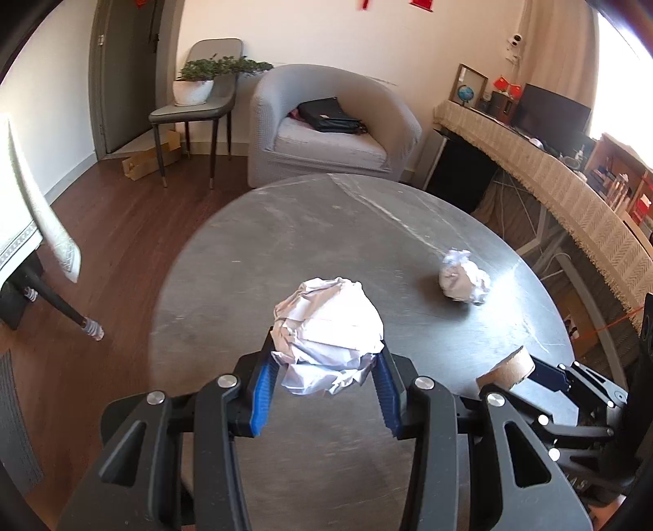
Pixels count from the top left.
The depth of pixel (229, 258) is 205 mm.
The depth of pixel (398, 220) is 300 mm.
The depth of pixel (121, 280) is 707 mm.
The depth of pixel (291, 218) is 259 mm.
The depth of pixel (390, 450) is 123 mm.
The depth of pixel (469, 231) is 329 mm.
